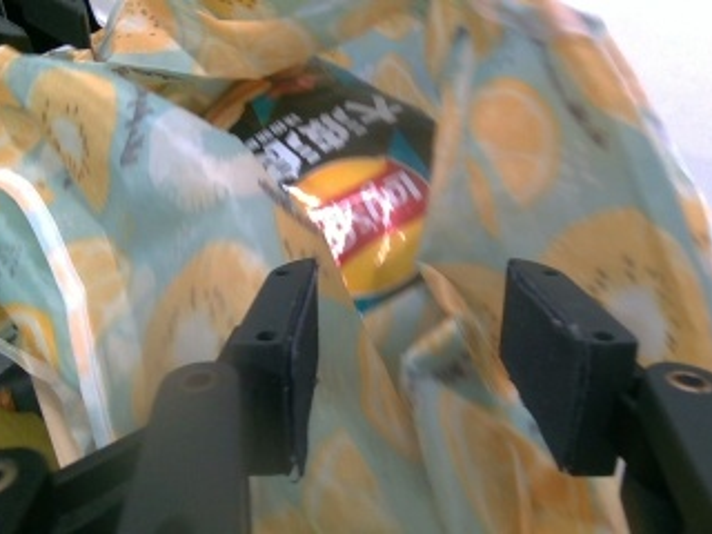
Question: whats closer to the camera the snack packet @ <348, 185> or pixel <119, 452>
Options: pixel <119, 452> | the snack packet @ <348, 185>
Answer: pixel <119, 452>

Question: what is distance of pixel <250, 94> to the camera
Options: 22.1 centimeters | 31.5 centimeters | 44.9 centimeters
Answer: 22.1 centimeters

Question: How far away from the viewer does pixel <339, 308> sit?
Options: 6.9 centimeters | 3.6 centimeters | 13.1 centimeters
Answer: 13.1 centimeters

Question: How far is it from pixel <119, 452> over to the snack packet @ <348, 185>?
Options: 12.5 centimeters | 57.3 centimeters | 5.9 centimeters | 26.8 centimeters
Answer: 12.5 centimeters

